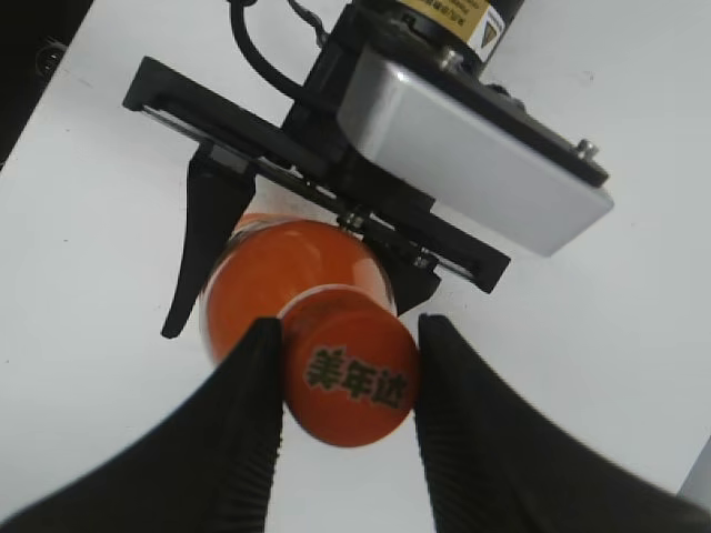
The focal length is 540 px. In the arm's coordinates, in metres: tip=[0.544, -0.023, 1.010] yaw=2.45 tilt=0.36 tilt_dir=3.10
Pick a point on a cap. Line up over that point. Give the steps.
Cap: at (353, 383)
Going straight down, the gripper lands at: (352, 360)
Gap right in the picture ~ -0.004 m
Gap up in the picture ~ 0.000 m
Picture right, in the arm's axes = (cos(yaw), sin(yaw)) = (cos(2.45), sin(2.45)) = (-0.770, 0.638)
Picture up, in the arm's axes = (-sin(yaw), cos(yaw)) = (-0.638, -0.770)
Move = gap right * picture right + gap up * picture up = -0.004 * (-0.770, 0.638) + 0.000 * (-0.638, -0.770) = (0.003, -0.003) m
New position = tip + move = (0.544, -0.023) + (0.003, -0.003) = (0.547, -0.026) m
Distance to move = sqrt(0.003**2 + (-0.003)**2) = 0.004 m
Already lined up (within 0.02 m)? 0.004 < 0.02, so yes
